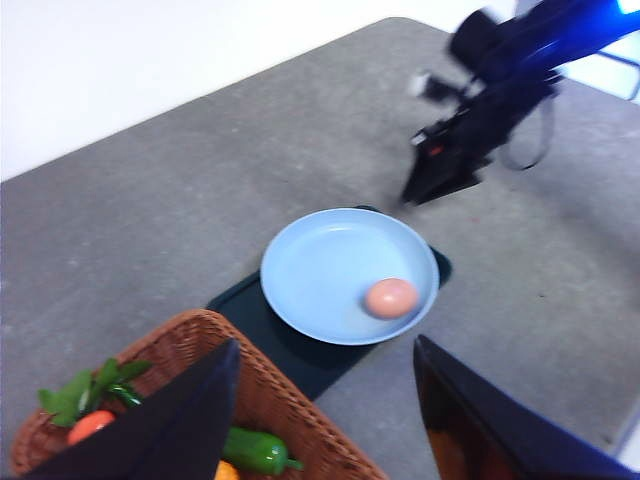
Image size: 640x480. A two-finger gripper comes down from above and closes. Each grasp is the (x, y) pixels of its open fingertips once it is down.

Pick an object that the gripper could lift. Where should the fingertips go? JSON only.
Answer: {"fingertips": [[361, 294], [439, 310]]}

